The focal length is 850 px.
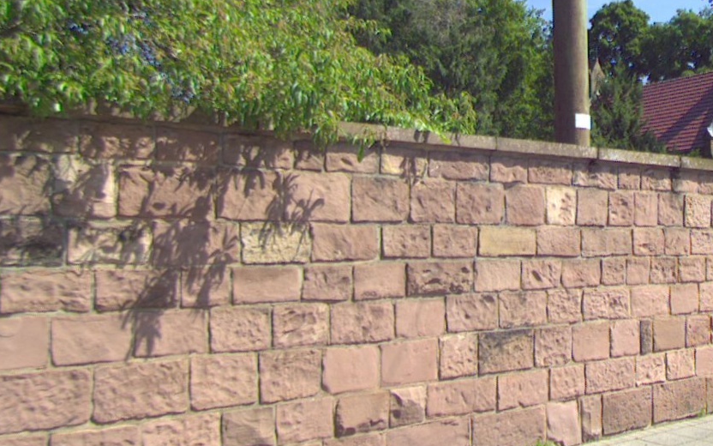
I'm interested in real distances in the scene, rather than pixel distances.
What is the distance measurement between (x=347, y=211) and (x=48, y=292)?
151 centimetres

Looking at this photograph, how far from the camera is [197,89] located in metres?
4.00

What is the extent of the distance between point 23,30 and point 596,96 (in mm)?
28306

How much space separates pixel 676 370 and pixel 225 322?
349 centimetres

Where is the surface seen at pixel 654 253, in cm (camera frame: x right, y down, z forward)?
(218, 21, 599)

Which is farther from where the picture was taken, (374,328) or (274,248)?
(374,328)

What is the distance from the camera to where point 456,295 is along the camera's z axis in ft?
16.5

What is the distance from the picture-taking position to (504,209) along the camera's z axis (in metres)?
5.26

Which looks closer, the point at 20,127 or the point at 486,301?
the point at 20,127

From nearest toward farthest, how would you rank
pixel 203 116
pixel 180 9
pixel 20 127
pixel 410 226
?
pixel 20 127
pixel 203 116
pixel 180 9
pixel 410 226

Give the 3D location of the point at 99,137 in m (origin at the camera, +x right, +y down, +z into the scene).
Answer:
(-1.12, -0.36, 4.09)

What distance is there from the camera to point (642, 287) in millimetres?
5872

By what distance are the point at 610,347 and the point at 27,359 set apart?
3612 mm

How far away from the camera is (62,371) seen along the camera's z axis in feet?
12.9

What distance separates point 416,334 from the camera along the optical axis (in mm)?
4874

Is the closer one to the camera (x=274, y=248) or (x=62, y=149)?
(x=62, y=149)

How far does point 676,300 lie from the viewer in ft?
19.9

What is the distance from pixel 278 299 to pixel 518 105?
1511 inches

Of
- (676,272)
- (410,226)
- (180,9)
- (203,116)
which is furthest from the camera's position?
(676,272)

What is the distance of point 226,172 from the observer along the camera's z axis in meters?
4.37

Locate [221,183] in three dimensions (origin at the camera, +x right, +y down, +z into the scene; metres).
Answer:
(-0.64, -0.18, 4.35)

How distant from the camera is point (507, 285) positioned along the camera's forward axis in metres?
5.26

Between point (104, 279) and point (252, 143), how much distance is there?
3.09 ft
